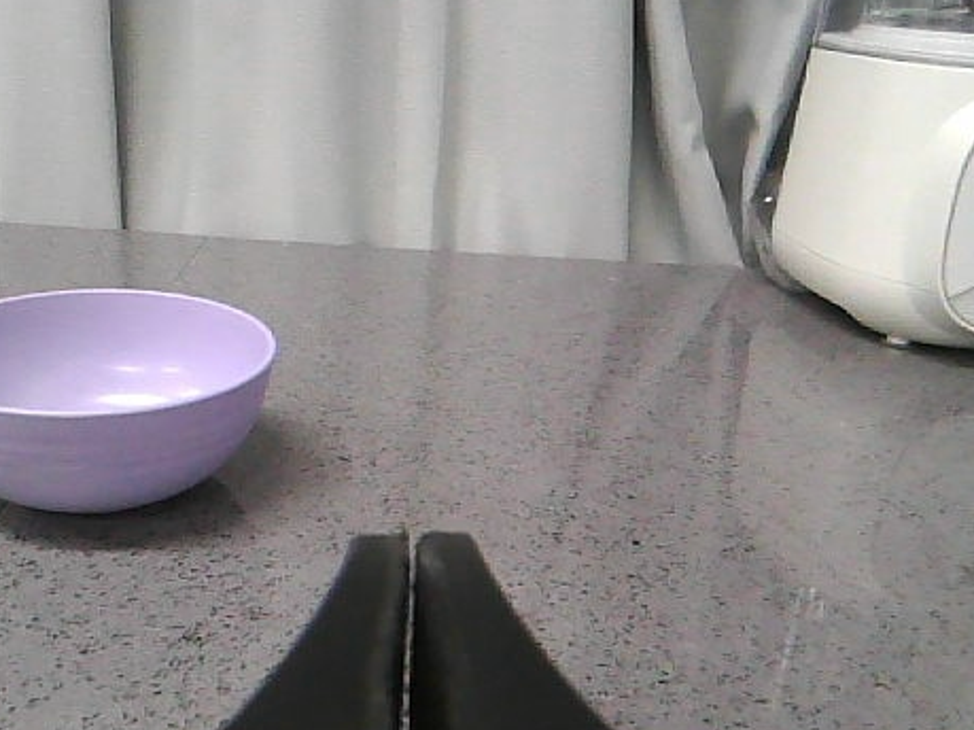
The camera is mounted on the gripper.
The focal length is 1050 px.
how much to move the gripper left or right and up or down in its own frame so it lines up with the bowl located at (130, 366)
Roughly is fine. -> 0.12 metres left / 0.10 metres down.
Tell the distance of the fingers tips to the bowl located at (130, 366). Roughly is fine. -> 0.36 metres.
